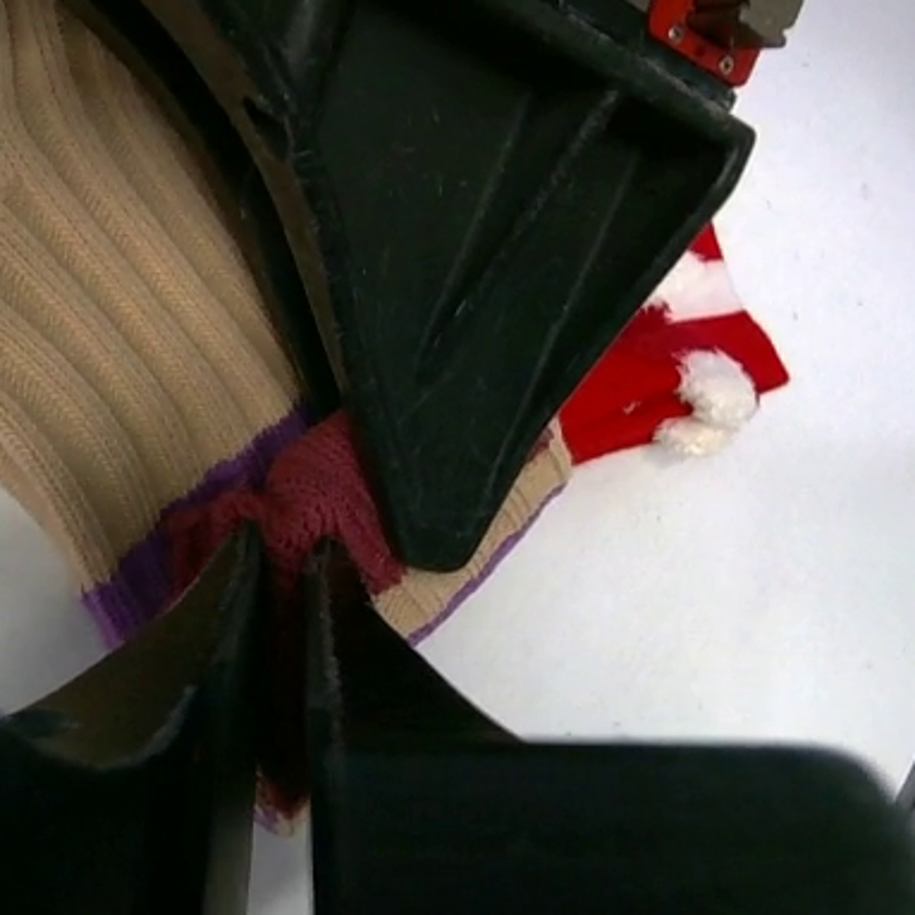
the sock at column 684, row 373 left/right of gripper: right
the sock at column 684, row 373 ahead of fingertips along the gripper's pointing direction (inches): 2.3
